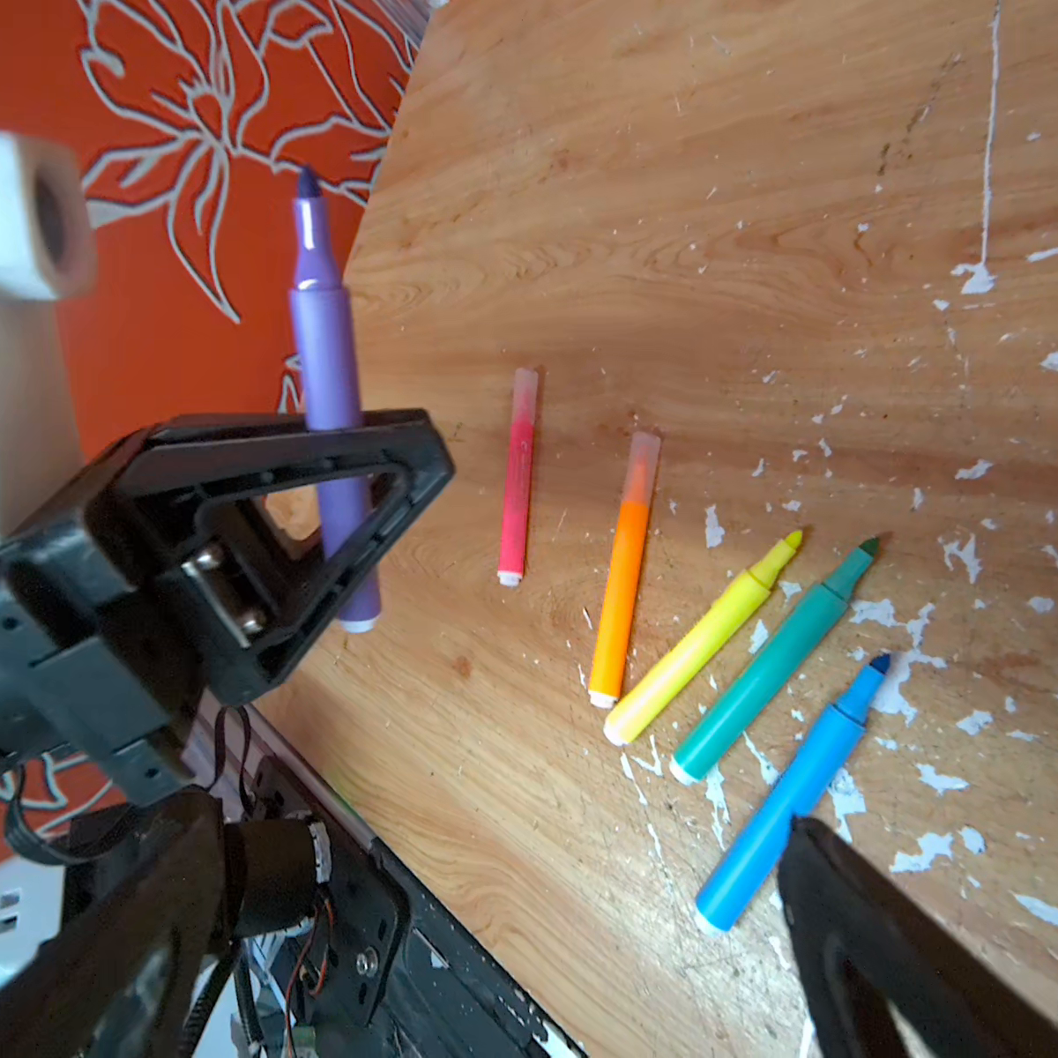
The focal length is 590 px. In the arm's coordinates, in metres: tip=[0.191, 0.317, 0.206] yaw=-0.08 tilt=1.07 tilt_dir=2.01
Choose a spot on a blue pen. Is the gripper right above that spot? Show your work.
Blue pen: pixel (787, 795)
Spot straight below the gripper: (846, 819)
Error right in the picture ≈ -0.016 m
Error up in the picture ≈ 0.008 m
Picture right, in the arm's axes = (cos(yaw), sin(yaw)) = (cos(-0.08), sin(-0.08)) = (0.997, -0.080)
Picture up, in the arm's axes = (-sin(yaw), cos(yaw)) = (0.080, 0.997)
Move = error right × picture right + error up × picture up = -0.016 × (0.997, -0.080) + 0.008 × (0.080, 0.997) = (-0.015, 0.009) m
New position = tip + move = (0.191, 0.317) + (-0.015, 0.009) = (0.176, 0.326) m
Distance to move = √((-0.015)² + 0.009²) = 0.017 m
Lined up (within 0.02 m)? 0.017 < 0.02, so yes
